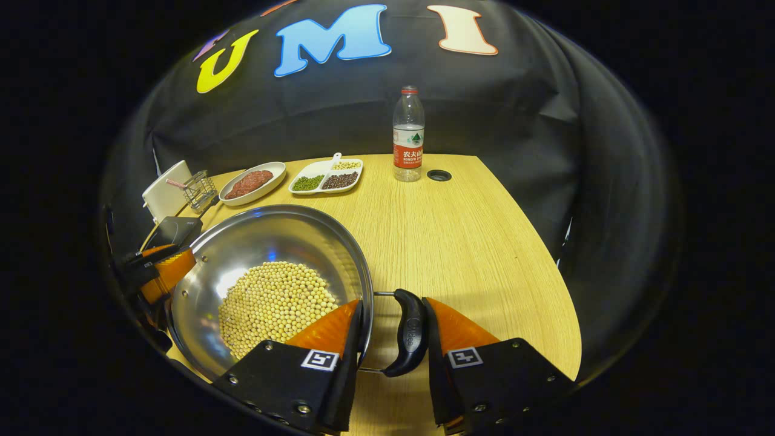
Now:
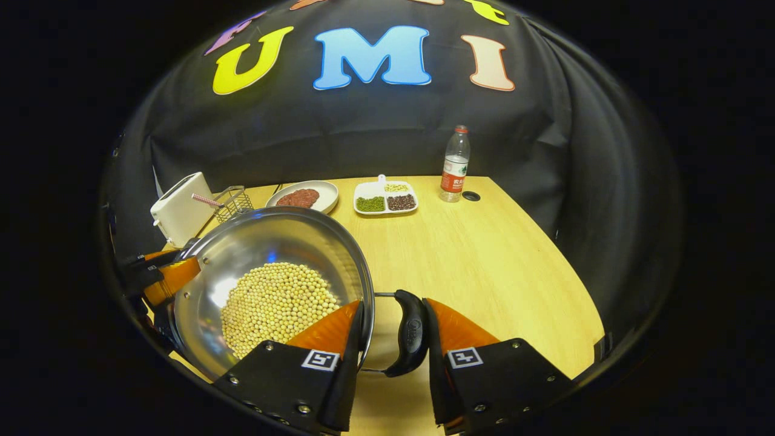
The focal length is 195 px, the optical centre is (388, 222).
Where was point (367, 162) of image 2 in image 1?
[329, 142]
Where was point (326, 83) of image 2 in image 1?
[285, 69]
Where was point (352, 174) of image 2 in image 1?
[315, 155]
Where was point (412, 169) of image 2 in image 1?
[377, 147]
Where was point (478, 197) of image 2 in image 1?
[449, 177]
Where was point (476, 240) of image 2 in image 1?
[412, 231]
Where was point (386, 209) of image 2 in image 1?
[318, 188]
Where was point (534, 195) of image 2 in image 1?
[539, 181]
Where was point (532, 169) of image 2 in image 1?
[533, 149]
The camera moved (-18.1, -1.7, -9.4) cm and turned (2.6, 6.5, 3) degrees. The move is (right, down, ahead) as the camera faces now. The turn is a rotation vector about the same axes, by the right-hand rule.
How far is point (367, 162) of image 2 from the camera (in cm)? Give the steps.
In image 1: (329, 142)
Lens distortion: too large to triangulate
Depth ≈ 59.1 cm
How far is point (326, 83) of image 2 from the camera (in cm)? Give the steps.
In image 1: (285, 69)
Lens distortion: too large to triangulate
Depth ≈ 40.5 cm
